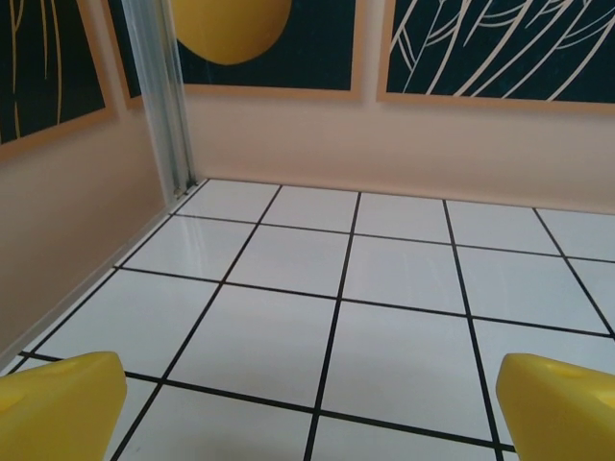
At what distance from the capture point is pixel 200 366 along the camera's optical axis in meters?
0.251

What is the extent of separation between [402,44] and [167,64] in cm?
27.8

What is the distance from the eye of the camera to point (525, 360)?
0.277 ft

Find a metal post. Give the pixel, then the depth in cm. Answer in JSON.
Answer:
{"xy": [165, 105], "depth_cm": 47.6}

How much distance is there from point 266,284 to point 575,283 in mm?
262

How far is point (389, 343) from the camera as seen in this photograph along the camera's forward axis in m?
0.267

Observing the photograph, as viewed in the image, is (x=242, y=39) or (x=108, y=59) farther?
(x=242, y=39)

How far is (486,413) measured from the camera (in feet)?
0.725

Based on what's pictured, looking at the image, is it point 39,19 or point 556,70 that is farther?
point 556,70

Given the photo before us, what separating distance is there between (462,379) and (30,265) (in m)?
0.349

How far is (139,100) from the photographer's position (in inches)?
18.08

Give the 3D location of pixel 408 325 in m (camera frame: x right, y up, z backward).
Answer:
(0.077, -0.069, -0.282)

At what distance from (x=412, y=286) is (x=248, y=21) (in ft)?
1.141

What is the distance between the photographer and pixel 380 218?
415 mm

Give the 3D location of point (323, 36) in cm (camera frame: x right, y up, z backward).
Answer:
(2.0, 22.2, -42.6)

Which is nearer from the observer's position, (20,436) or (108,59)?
(20,436)

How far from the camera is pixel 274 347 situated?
26.5 centimetres

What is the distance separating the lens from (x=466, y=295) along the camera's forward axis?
12.16 inches
